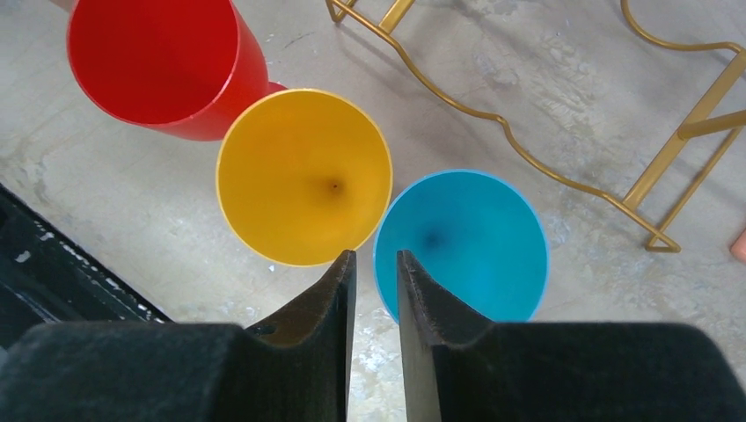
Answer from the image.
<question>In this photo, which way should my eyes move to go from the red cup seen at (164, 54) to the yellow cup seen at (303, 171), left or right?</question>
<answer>right</answer>
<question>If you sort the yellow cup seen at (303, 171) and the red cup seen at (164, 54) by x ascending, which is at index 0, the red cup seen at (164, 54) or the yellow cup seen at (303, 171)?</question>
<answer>the red cup</answer>
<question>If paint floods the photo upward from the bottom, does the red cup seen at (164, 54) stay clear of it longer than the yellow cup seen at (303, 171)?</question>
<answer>yes</answer>
